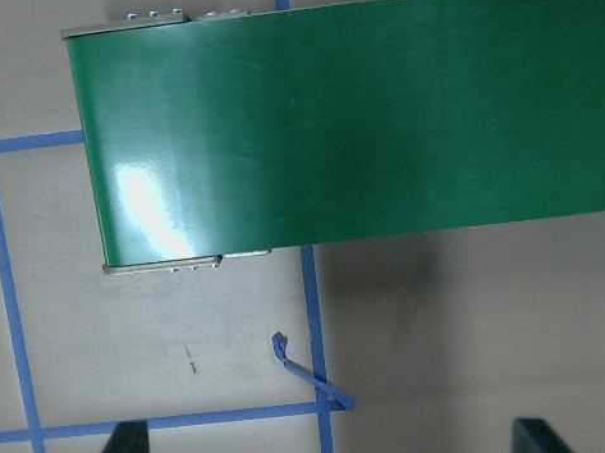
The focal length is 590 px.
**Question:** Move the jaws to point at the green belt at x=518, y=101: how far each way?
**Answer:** Right 13.3 centimetres / up 10.5 centimetres

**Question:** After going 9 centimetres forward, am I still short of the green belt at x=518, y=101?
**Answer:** Yep

